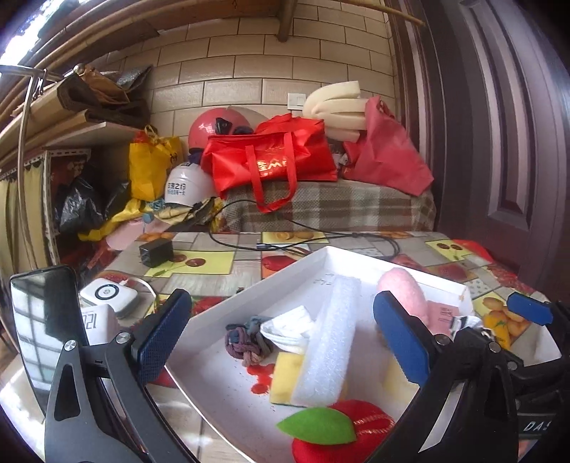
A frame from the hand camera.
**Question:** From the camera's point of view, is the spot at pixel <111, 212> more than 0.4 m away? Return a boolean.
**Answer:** True

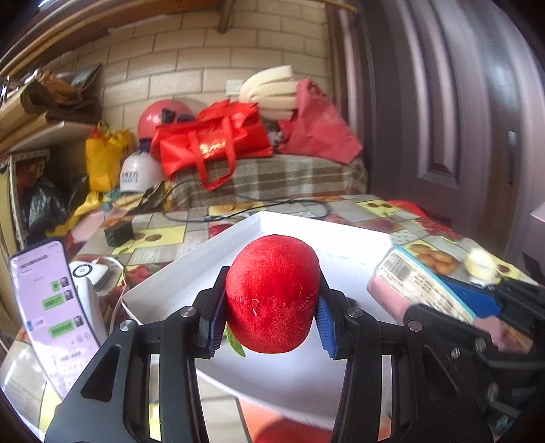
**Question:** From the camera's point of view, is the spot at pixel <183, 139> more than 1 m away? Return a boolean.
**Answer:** False

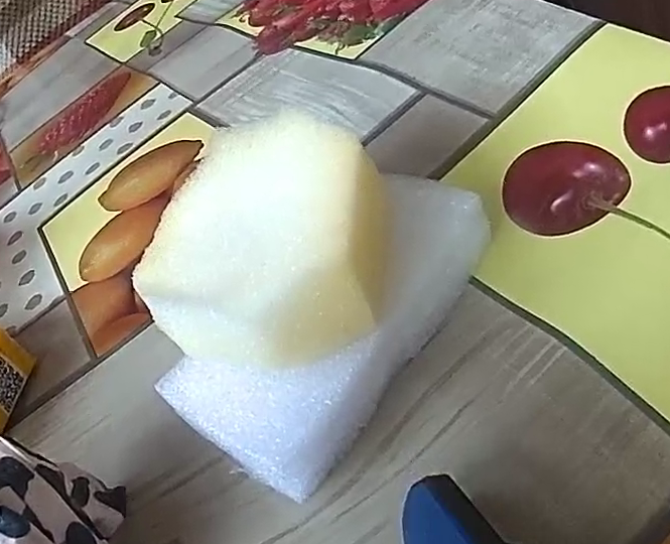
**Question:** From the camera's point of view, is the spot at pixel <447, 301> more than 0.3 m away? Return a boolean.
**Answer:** False

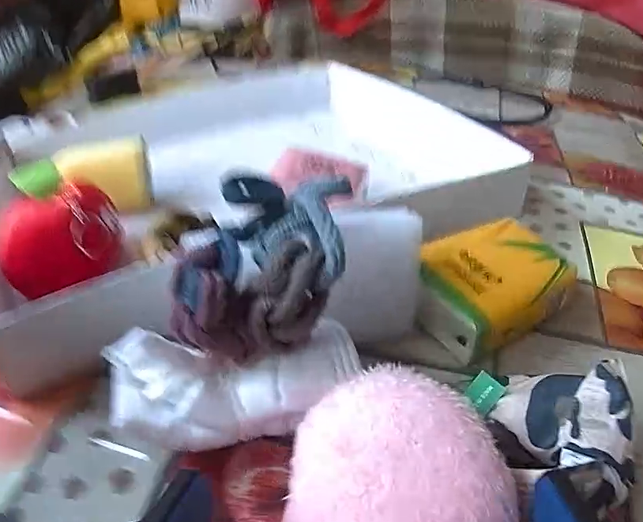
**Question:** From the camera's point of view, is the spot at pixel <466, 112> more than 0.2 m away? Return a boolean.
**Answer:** True

